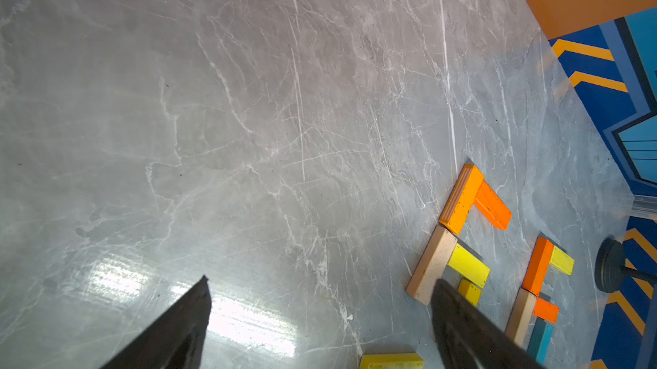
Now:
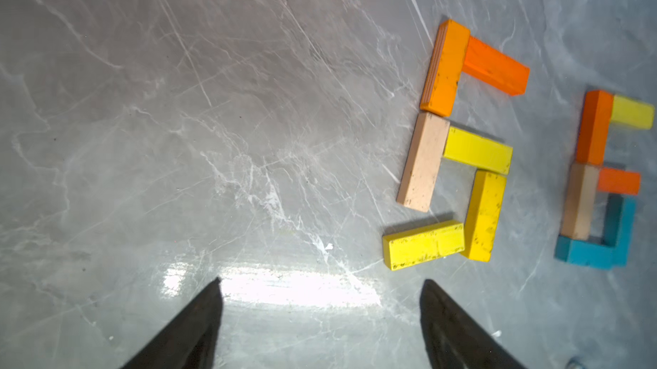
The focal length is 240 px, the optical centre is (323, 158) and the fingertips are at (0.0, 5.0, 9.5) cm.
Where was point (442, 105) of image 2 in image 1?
[455, 226]
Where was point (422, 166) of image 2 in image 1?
[432, 269]
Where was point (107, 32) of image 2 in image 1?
[252, 102]
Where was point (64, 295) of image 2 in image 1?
[132, 317]
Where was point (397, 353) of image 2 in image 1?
out of view
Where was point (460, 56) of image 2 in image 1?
[474, 193]
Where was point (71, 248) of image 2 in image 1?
[156, 273]
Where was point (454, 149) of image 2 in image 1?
[454, 260]
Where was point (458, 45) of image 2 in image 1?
[475, 185]
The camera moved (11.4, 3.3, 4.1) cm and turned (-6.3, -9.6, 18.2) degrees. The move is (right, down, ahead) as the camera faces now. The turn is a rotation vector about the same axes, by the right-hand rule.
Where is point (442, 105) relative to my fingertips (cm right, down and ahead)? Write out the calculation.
In image 1: (455, 226)
Lens distortion: small
Corrected for the turn = (455, 226) rotated by (6.3, 9.6, -18.2) degrees = (523, 150)
Disparity in x = 523 - 442 = 81 px
Pixels from centre = 523 - 323 = 200 px
Depth = (focal length · move right - pixels from centre · move ahead) / disparity = (240 · 11.4 - 200 · 4.1) / 81 = (2736 - 820) / 81 = 1916 / 81 = 23.7 cm
Right of the camera ≈ 11.8 cm
Down from the camera ≈ -4.9 cm
From the fingertips = (right, down, depth) - fingertips = (11.8, -4.9, 23.7) - (0.0, 5.0, 9.5) = (11.8, -9.9, 14.2) cm
Between the fingers? no
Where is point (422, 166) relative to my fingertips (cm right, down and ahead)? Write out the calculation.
In image 1: (432, 269)
Lens distortion: small
Corrected for the turn = (432, 269) rotated by (6.3, 9.6, -18.2) degrees = (508, 201)
Disparity in x = 508 - 422 = 86 px
Pixels from centre = 508 - 323 = 185 px
Depth = (focal length · move right - pixels from centre · move ahead) / disparity = (240 · 11.4 - 185 · 4.1) / 86 = (2736 - 758.5) / 86 = 1977.5 / 86 = 23.0 cm
Right of the camera = (x - centre x) · depth / focal length = (422 - 323) · 23.0 / 240 = 9.5 cm
Down from the camera = (y - centre y) · depth / focal length = (166 - 158) · 23.0 / 240 = 0.8 cm
From the fingertips = (right, down, depth) - fingertips = (9.5, 0.8, 23.0) - (0.0, 5.0, 9.5) = (9.5, -4.2, 13.5) cm
Between the fingers? no
